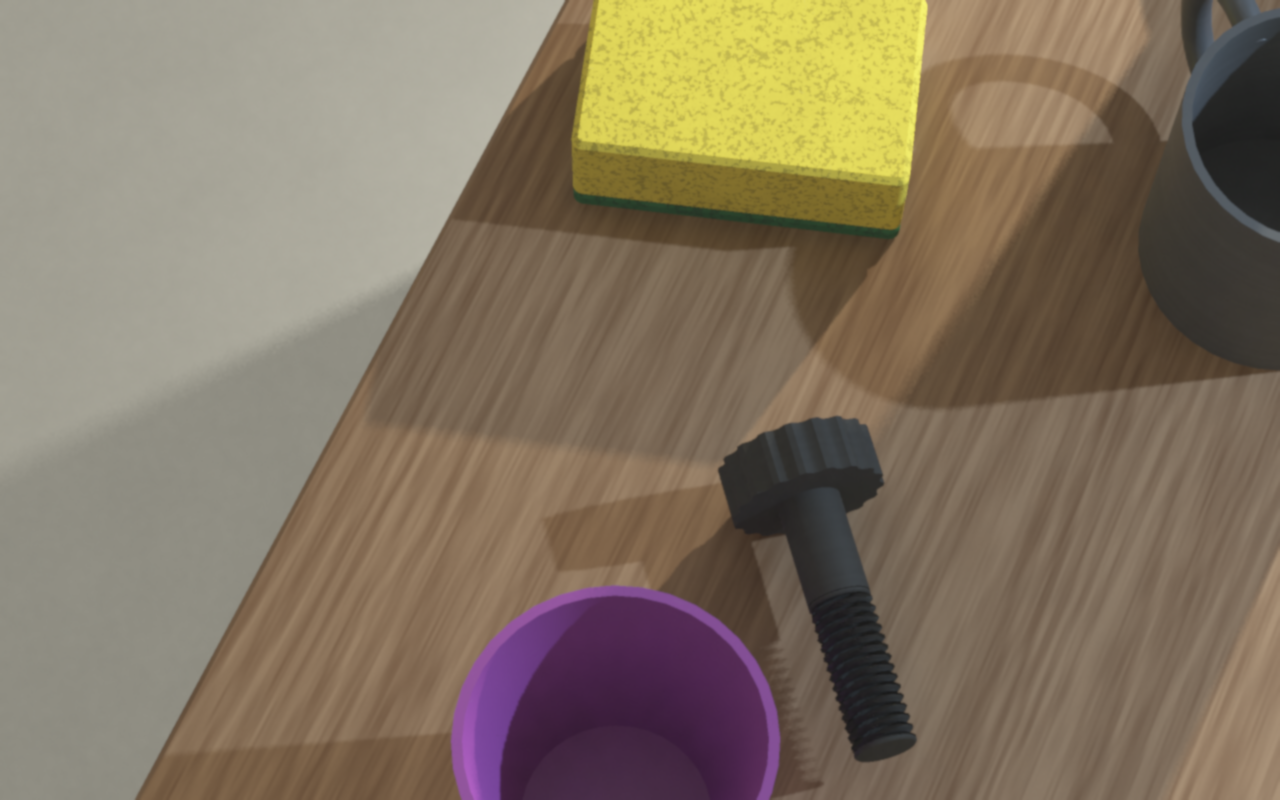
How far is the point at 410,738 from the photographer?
889 mm

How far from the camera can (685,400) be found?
0.935 m

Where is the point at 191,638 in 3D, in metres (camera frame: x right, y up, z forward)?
(-0.277, -0.147, 1.821)

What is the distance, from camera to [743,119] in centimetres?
93.1

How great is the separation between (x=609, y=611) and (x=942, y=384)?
0.163 m

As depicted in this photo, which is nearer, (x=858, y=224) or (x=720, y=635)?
(x=720, y=635)

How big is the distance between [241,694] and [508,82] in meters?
1.130

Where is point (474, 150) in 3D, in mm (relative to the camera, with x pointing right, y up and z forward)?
(-110, 166, 1961)

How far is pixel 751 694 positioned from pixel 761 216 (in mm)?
197

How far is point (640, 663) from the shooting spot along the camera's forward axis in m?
0.853

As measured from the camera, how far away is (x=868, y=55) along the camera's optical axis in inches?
37.03

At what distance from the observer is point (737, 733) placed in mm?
838

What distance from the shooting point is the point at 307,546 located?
914 mm

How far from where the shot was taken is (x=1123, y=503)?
921 mm

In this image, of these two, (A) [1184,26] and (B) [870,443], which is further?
(A) [1184,26]

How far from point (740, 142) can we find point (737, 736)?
0.648ft

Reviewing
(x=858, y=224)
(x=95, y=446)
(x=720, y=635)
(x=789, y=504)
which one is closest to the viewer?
(x=720, y=635)
